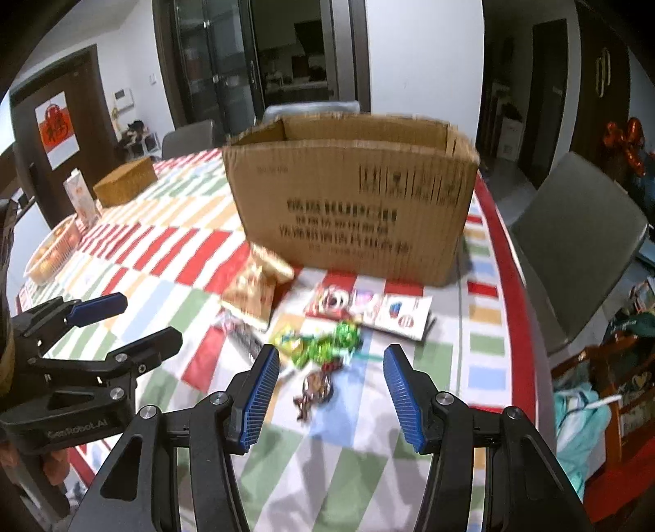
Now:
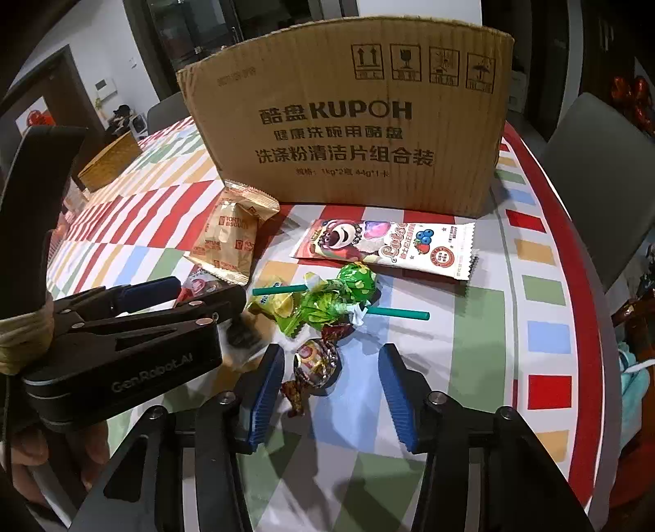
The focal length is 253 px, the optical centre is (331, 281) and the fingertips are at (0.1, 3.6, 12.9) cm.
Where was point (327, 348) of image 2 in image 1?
[325, 376]
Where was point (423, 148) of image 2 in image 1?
[402, 242]
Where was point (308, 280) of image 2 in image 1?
[315, 333]
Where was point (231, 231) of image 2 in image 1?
[257, 288]
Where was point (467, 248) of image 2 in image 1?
[424, 316]
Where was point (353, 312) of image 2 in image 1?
[343, 355]
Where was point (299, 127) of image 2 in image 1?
[315, 216]
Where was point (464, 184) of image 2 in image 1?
[431, 266]
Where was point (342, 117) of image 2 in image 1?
[346, 214]
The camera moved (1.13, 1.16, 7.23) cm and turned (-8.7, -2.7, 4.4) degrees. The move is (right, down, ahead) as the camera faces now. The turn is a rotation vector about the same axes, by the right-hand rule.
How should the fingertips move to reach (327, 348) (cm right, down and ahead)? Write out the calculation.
In image 1: (325, 376)
Lens distortion: small
Without the rotation = (325, 376) rotated by (8.7, 2.7, -4.4) degrees = (342, 334)
Parallax in x = 342 - 327 = 15 px
Pixels from centre = 342 - 331 = 11 px
Depth = (focal length * move right - pixels from centre * move ahead) / parallax = (253 * 1.13 - 11 * 7.23) / 15 = (285.89 - 79.53) / 15 = 206.36 / 15 = 13.8 cm
Right of the camera = (x - centre x) * depth / focal length = (327 - 331) * 13.8 / 253 = -0.2 cm
Down from the camera = (y - centre y) * depth / focal length = (348 - 281) * 13.8 / 253 = 3.7 cm
From the fingertips = (right, down, depth) - fingertips = (-0.2, 3.7, 13.8) - (0.1, 3.6, 12.9) = (-0.3, 0.1, 0.9) cm
Is that point where the fingertips would close? maybe
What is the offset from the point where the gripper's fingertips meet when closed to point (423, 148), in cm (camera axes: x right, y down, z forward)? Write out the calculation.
In image 1: (402, 242)
Lens distortion: too large to triangulate
Estimated depth: about 14.1 cm
Right of the camera: about 6.1 cm
Down from the camera: about -8.7 cm
From the fingertips = (right, down, depth) - fingertips = (6.1, -8.7, 14.1) - (0.1, 3.6, 12.9) = (6.0, -12.3, 1.2) cm
Is that point where the fingertips would close? no
